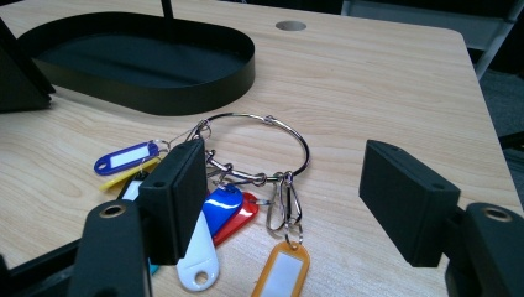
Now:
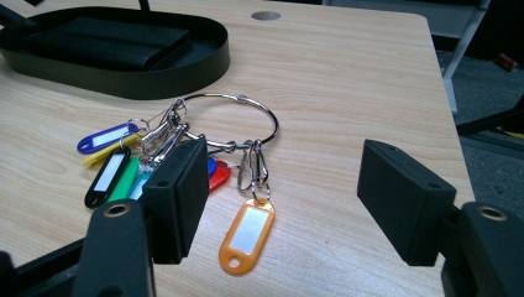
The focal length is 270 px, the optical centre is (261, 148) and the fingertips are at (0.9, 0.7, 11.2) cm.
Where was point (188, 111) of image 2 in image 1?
[212, 132]
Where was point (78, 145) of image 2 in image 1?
[95, 164]
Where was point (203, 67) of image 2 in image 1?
[228, 82]
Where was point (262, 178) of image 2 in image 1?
[295, 218]
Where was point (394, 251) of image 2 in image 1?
out of view
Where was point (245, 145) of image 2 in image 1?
[275, 178]
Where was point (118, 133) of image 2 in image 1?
[137, 152]
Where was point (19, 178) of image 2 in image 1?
[32, 200]
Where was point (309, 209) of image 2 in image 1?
[347, 258]
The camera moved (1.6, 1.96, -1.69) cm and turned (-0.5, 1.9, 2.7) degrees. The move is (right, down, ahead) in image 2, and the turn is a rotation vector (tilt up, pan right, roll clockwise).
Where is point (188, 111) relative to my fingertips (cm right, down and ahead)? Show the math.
In image 1: (212, 132)
Lens distortion: small
Without the rotation = (212, 132) rotated by (0.5, -1.9, -2.7) degrees = (202, 132)
Parallax in y = 132 − 111 = 21 px
Pixels from centre = 132 − 148 = -16 px
Depth = (focal length × move down − pixels from centre × move ahead) ÷ parallax = (270 × 1.96 − (-16) × (-1.69)) ÷ 21 = (529.2 − 27.04) ÷ 21 = 502.16 ÷ 21 = 23.9 cm
Right of the camera = (x − centre x) × depth ÷ focal length = (188 − 261) × 23.9 ÷ 270 = -6.5 cm
Down from the camera = (y − centre y) × depth ÷ focal length = (111 − 148) × 23.9 ÷ 270 = -3.3 cm
From the fingertips = (right, down, depth) − fingertips = (-6.5, -3.3, 23.9) − (0.9, 0.7, 11.2) = (-7.4, -4.0, 12.7) cm
Between the fingers? no
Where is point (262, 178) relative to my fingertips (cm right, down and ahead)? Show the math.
In image 1: (295, 218)
Lens distortion: small
Without the rotation = (295, 218) rotated by (0.5, -1.9, -2.7) degrees = (289, 214)
Parallax in y = 214 − 178 = 36 px
Pixels from centre = 214 − 148 = 66 px
Depth = (focal length × move down − pixels from centre × move ahead) ÷ parallax = (270 × 1.96 − 66 × (-1.69)) ÷ 36 = (529.2 − (-111.54)) ÷ 36 = 640.74 ÷ 36 = 17.8 cm
Right of the camera = (x − centre x) × depth ÷ focal length = (262 − 261) × 17.8 ÷ 270 = 0.1 cm
Down from the camera = (y − centre y) × depth ÷ focal length = (178 − 148) × 17.8 ÷ 270 = 2.0 cm
From the fingertips = (right, down, depth) − fingertips = (0.1, 2.0, 17.8) − (0.9, 0.7, 11.2) = (-0.8, 1.3, 6.6) cm
Between the fingers? no
